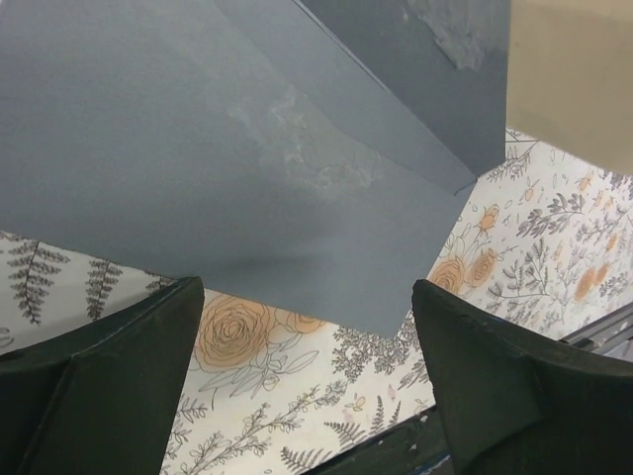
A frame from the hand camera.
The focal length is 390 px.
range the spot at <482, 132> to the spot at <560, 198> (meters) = 0.138
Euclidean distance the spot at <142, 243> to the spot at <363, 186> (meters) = 0.100
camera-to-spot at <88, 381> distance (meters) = 0.074
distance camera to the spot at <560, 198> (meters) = 0.308
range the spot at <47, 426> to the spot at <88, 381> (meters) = 0.012
